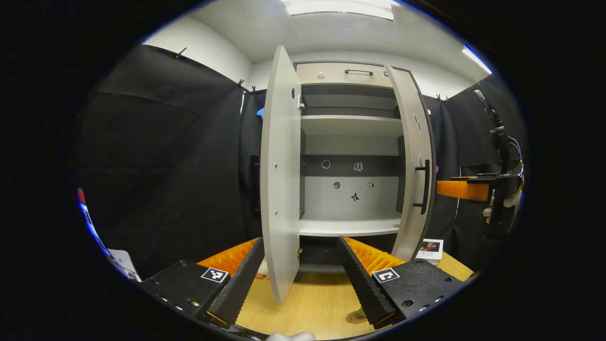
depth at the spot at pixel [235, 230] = 93.3 cm
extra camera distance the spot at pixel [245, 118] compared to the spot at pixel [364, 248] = 94.6 cm
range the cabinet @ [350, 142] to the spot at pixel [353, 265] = 68.5 cm
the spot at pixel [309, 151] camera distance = 73.0 cm
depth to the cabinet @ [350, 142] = 70.1 cm
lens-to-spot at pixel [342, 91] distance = 50.4 cm
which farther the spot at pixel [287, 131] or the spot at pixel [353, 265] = the spot at pixel [287, 131]
